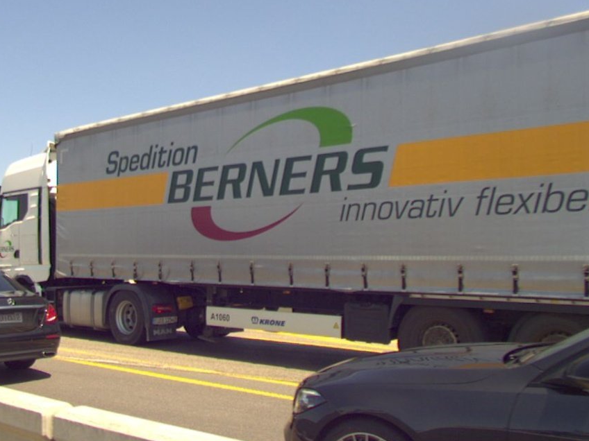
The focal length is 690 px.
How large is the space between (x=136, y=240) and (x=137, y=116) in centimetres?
212

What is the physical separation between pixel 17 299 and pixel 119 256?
4336mm

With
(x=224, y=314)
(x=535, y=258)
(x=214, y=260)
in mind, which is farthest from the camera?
(x=224, y=314)

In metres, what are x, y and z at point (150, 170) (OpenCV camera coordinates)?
(-2.44, -0.84, 11.55)

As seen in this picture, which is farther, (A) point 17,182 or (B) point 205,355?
(A) point 17,182

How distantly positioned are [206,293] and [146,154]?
2956 millimetres

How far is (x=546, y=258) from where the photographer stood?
7887mm

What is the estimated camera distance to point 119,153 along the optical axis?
39.6 feet

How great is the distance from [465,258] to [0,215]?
10.1 meters

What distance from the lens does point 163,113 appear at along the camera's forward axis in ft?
37.6

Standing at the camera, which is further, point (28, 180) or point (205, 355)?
point (28, 180)

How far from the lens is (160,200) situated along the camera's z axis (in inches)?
448

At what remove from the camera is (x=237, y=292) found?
417 inches

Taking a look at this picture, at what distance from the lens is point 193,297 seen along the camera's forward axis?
38.2 feet

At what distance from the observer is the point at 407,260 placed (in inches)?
346

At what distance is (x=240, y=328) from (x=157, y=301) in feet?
6.51

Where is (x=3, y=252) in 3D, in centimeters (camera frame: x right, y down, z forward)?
(-644, 68, 1455)

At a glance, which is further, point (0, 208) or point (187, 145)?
point (0, 208)

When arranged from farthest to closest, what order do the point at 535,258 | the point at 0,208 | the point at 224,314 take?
the point at 0,208 > the point at 224,314 > the point at 535,258

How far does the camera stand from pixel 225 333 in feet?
42.4

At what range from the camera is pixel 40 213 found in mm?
13790

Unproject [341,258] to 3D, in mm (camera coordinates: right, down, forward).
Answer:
(586, 487, 9311)

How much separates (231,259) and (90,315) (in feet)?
8.86
